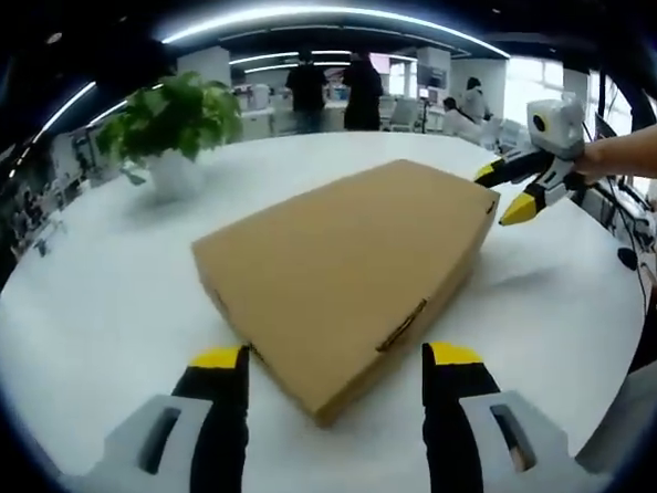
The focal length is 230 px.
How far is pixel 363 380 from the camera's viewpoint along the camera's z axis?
9.6cm

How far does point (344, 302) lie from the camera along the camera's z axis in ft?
0.373

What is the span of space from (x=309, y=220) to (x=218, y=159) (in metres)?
0.727

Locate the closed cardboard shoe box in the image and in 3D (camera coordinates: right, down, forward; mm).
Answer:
(345, 270), at (10, 13, 131)

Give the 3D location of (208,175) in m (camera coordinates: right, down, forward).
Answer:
(-0.347, -0.203, 0.589)

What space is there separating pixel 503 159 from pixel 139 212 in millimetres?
741

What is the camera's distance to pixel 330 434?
0.128 metres

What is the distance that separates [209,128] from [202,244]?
396mm

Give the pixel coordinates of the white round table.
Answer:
[106, 301]

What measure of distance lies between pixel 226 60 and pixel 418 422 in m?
6.085

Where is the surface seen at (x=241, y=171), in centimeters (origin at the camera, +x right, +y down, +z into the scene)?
(-23.6, -20.1, 58.0)

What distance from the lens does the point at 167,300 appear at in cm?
23.0

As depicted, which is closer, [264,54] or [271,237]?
[271,237]

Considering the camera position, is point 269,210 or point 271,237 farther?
point 269,210

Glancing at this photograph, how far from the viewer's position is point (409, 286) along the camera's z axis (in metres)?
0.122

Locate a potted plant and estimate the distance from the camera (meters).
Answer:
[173, 124], 0.339 meters

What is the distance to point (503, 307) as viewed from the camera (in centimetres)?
20.2

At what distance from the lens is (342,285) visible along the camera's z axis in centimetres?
12.2

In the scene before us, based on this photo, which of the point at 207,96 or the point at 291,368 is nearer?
the point at 291,368

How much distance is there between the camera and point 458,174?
0.539 meters
